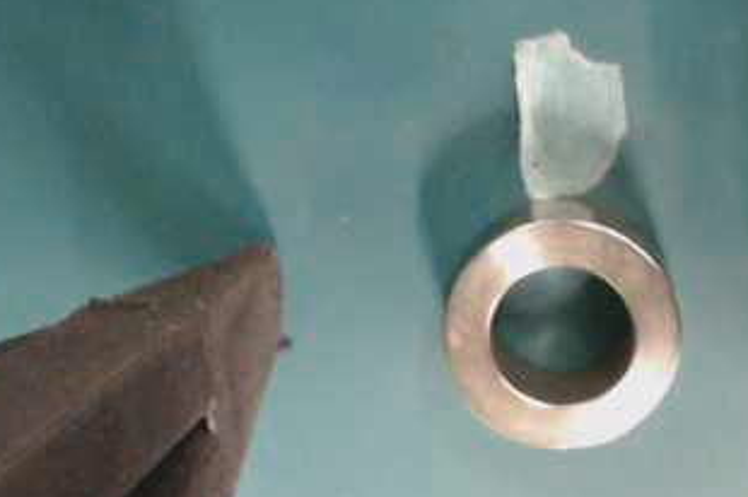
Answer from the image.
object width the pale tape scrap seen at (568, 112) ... 11 mm
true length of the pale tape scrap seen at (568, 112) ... 16 mm
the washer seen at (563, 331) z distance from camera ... 158 mm
